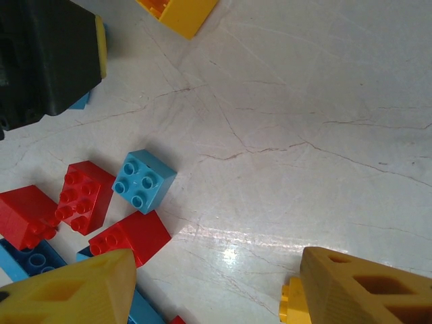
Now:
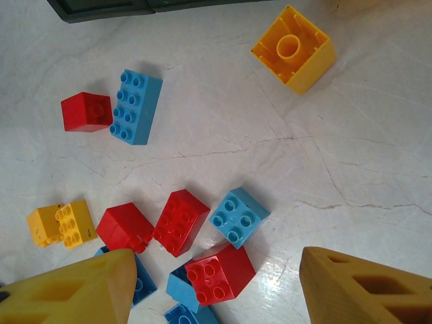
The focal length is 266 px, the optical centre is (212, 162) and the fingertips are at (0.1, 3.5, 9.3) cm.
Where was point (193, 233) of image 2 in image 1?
[102, 207]
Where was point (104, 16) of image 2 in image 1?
out of view
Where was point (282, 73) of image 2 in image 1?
[153, 7]
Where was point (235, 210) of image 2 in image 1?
[137, 173]
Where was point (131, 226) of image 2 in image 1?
[33, 210]
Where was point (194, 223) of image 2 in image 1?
[98, 195]
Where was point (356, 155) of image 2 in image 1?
[251, 99]
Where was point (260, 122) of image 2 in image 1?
[155, 75]
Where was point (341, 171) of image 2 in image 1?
[238, 118]
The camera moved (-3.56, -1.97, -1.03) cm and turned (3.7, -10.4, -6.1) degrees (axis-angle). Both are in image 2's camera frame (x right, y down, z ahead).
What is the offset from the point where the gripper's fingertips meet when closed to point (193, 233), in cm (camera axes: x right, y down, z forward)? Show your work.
Match in image 1: (102, 207)
Lens distortion: small
Corrected for the turn = (102, 207) rotated by (-3.7, 10.4, 6.1) degrees = (149, 213)
Parallax in x = 149 − 193 = -44 px
Pixels from centre = 149 − 212 = -63 px
Depth = (focal length × move right − pixels from centre × move ahead) / parallax = (266 × (-3.56) − (-63) × (-1.03)) / (-44) = (-946.96 − 64.89) / (-44) = -1011.85 / (-44) = 23.0 cm
Right of the camera = (x − centre x) × depth / focal length = (193 − 212) × 23.0 / 266 = -1.6 cm
Down from the camera = (y − centre y) × depth / focal length = (233 − 162) × 23.0 / 266 = 6.1 cm
From the fingertips = (right, down, depth) − fingertips = (-1.6, 6.1, 23.0) − (0.1, 3.5, 9.3) = (-1.7, 2.6, 13.7) cm
Would the fingertips close on that exact spot? no
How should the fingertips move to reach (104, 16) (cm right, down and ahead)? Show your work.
Match in image 1: out of view, so can't triangulate
Depth ≈ 23.9 cm
Right of the camera ≈ -9.8 cm
Down from the camera ≈ -13.3 cm
From the fingertips = (right, down, depth) − fingertips = (-9.8, -13.3, 23.9) − (0.1, 3.5, 9.3) = (-9.9, -16.8, 14.6) cm
Would the fingertips close on that exact spot? no
